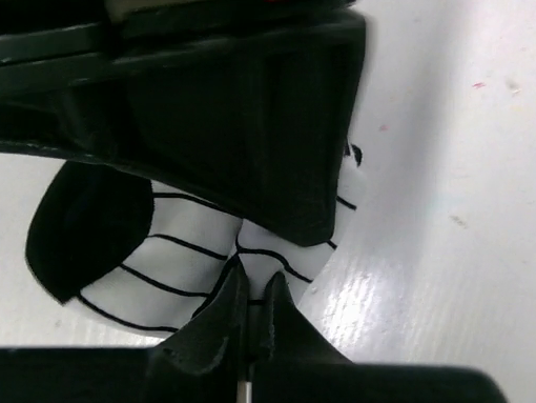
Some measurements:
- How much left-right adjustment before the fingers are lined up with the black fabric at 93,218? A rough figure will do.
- left by 6 cm
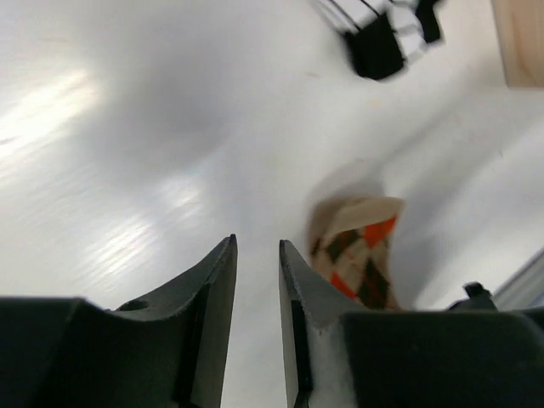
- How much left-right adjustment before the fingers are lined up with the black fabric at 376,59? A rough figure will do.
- right by 7 cm
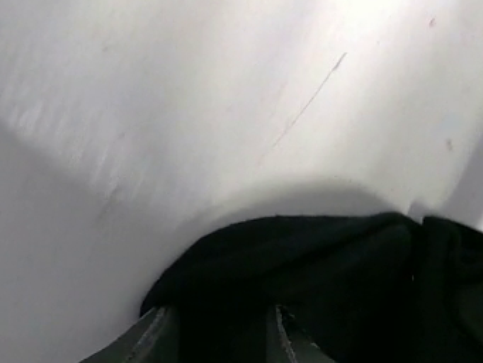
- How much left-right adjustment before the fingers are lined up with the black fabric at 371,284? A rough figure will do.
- right by 5 cm
